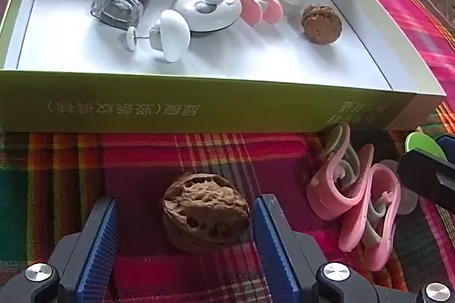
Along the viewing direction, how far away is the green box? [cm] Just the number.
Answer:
11.4
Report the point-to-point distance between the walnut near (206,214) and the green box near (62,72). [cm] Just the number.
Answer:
6.7
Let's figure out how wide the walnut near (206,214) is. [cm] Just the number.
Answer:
2.9
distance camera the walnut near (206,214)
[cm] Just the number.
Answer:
11.0
